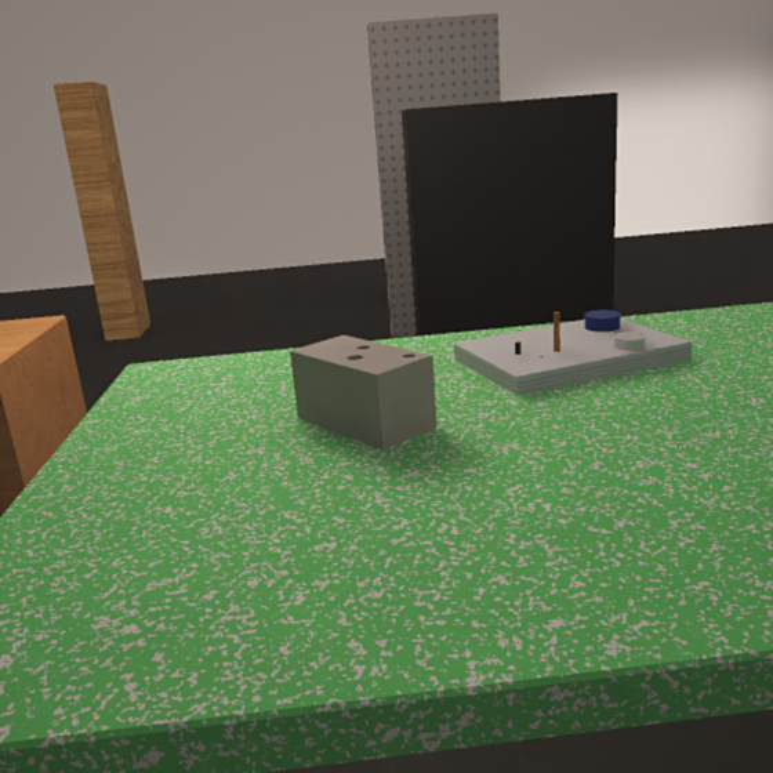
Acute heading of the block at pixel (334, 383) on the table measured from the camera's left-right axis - 48 deg
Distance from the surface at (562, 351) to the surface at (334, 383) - 22.0 centimetres
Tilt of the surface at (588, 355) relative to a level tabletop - 2 deg
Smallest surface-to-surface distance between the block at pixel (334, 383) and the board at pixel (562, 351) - 8.6 centimetres
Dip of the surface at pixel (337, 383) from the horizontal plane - 90 deg
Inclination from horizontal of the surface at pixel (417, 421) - 90 deg
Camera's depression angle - 19 deg
